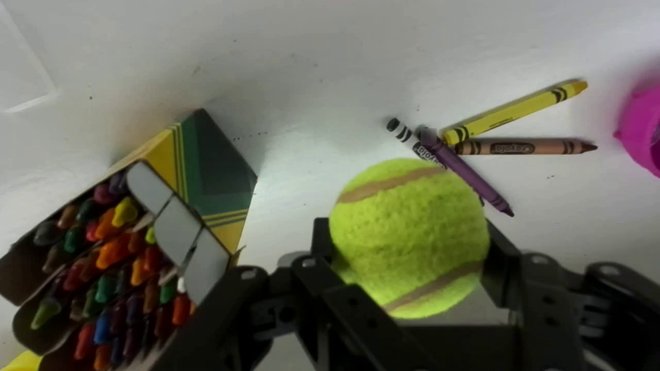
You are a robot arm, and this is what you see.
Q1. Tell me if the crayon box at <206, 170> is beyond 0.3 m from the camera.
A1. No

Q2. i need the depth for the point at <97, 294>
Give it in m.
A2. About 0.149 m

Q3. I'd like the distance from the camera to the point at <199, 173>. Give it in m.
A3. About 0.188 m

